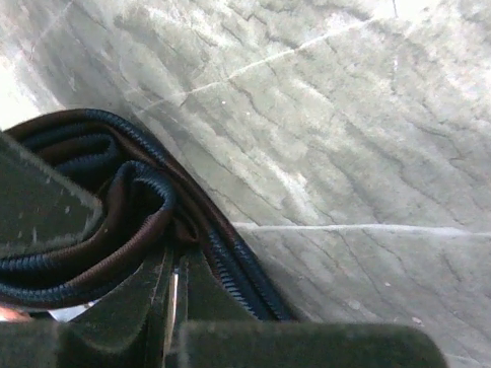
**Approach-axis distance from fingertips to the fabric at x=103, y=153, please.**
Approx. 1.9 centimetres.

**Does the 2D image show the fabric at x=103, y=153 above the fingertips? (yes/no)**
Yes.

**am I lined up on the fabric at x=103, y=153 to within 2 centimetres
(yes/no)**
No.

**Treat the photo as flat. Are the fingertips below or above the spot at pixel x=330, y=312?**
Above.

